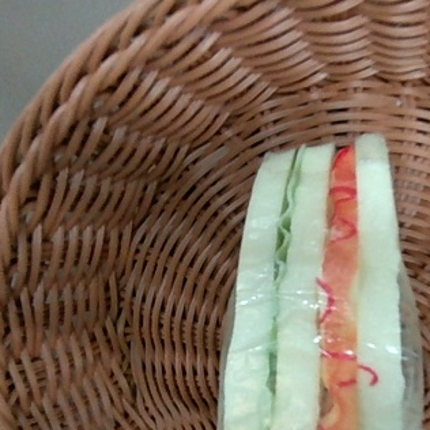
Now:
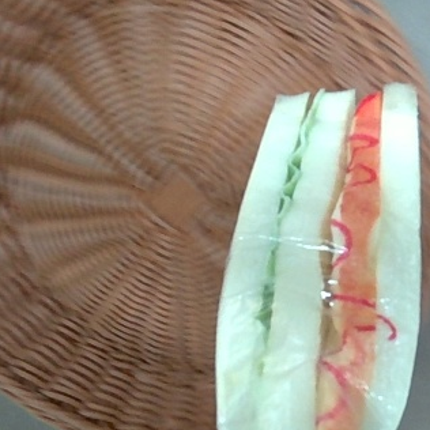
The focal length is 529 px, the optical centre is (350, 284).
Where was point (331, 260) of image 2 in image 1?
moved
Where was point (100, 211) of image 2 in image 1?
hidden
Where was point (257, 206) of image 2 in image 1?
moved
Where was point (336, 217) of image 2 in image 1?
moved
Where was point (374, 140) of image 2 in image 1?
moved
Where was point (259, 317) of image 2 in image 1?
moved
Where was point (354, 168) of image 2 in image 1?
moved
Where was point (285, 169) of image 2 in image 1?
moved
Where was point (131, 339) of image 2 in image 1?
out of view
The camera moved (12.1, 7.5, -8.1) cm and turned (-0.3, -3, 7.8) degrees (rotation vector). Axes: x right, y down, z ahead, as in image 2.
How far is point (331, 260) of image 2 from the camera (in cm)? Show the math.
In image 1: it moved, so can't triangulate
Depth by eye ≈ 13.2 cm
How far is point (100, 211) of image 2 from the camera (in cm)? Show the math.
In image 1: hidden, so can't triangulate
Depth by eye ≈ 31.0 cm
